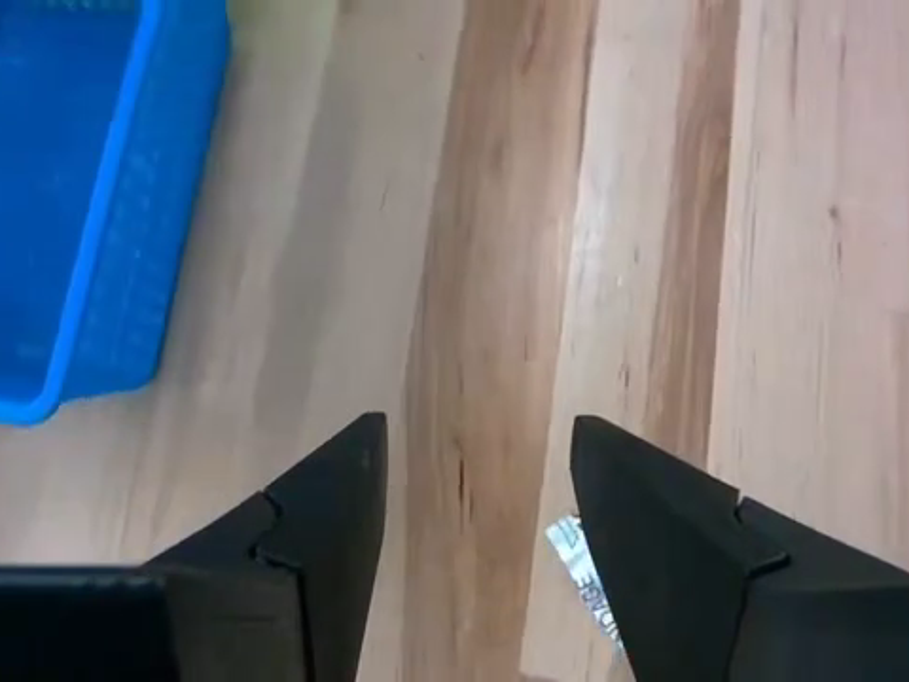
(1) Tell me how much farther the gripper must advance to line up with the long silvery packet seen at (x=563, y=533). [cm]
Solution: 4.5
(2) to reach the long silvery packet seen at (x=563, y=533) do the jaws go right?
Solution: yes
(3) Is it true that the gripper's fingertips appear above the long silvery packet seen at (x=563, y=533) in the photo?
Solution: yes
